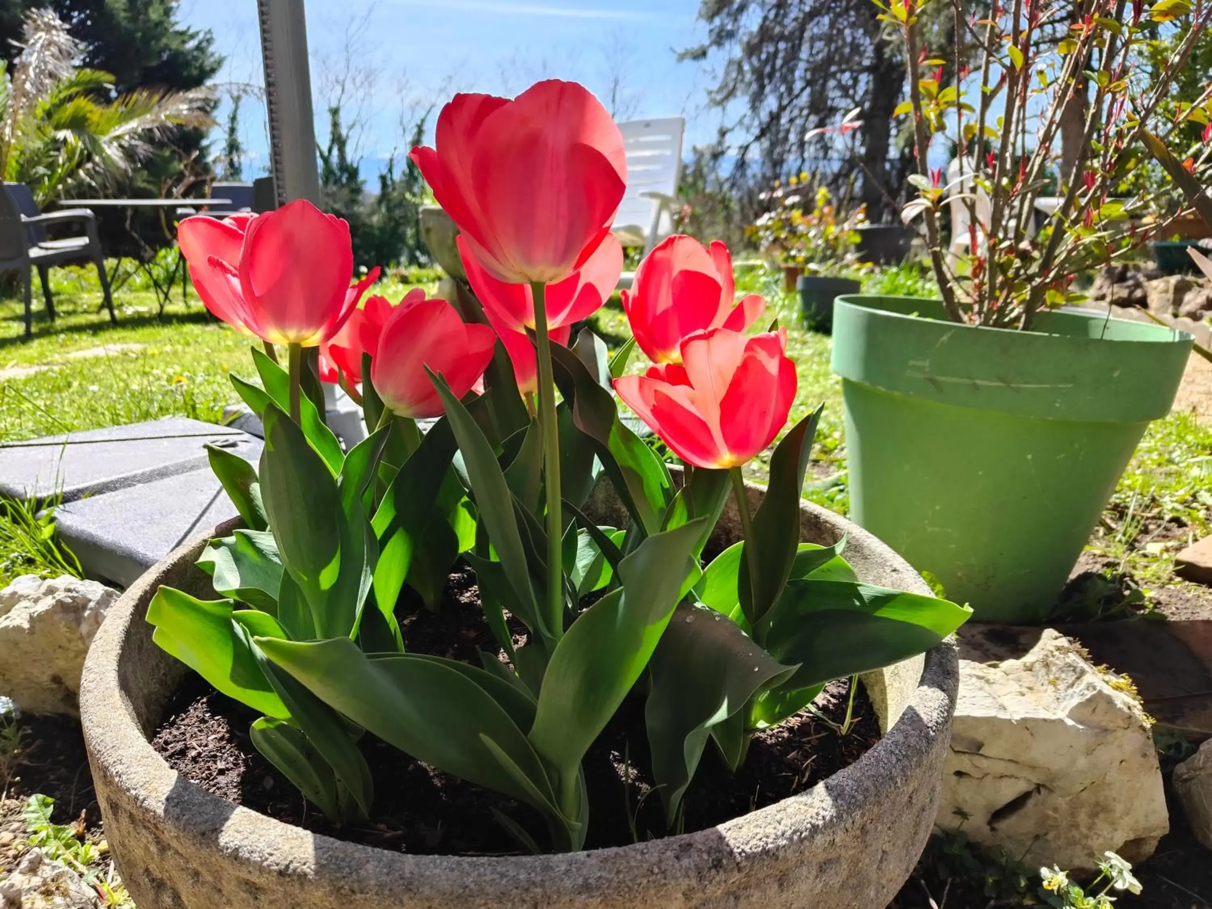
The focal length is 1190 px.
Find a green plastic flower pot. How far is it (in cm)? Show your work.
Location: (993, 439)
Edges: (850, 466), (1170, 405)
Size in pixels = sqrt((1170 - 850)^2 + (466 - 405)^2) = 326 px
Actual size ≈ 32.3 cm
Distance = focal length * actual size / size in pixels = 1190 * 32.3 / 326 = 117.9 cm
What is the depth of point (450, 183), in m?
0.522
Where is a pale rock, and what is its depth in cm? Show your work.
Location: (1052, 760)
Edges: (960, 661), (1144, 857)
Size in pixels = sqrt((1144 - 960)^2 + (857 - 661)^2) = 269 px
Actual size ≈ 20.9 cm
Distance = focal length * actual size / size in pixels = 1190 * 20.9 / 269 = 92.5 cm
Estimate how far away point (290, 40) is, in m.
1.273
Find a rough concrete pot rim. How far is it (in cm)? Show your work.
Location: (498, 875)
Edges: (104, 772), (910, 778)
Size in pixels = sqrt((910 - 104)^2 + (778 - 772)^2) = 806 px
Actual size ≈ 36.8 cm
Distance = focal length * actual size / size in pixels = 1190 * 36.8 / 806 = 54.3 cm
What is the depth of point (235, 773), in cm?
67.1
